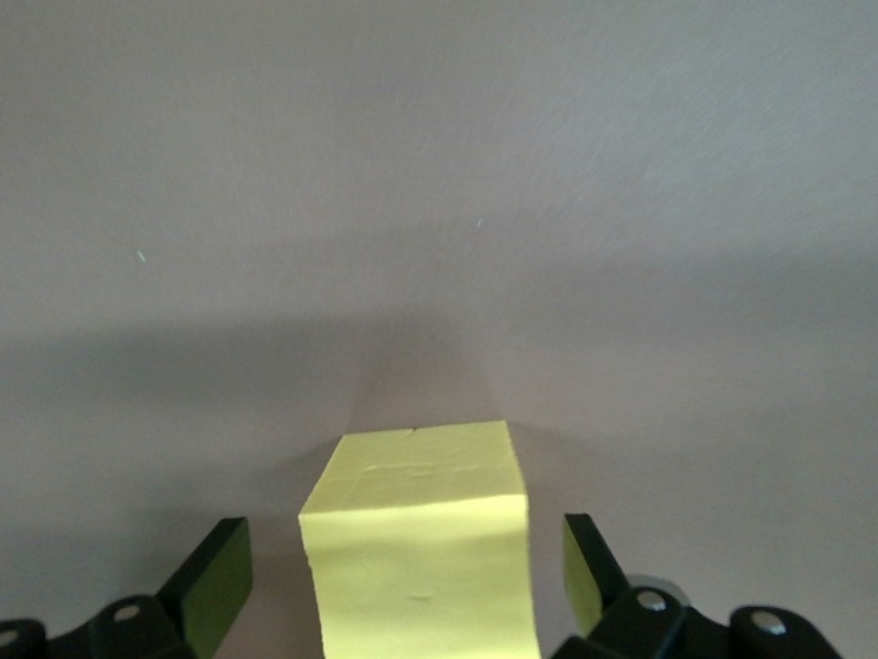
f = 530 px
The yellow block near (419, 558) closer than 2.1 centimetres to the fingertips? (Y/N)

N

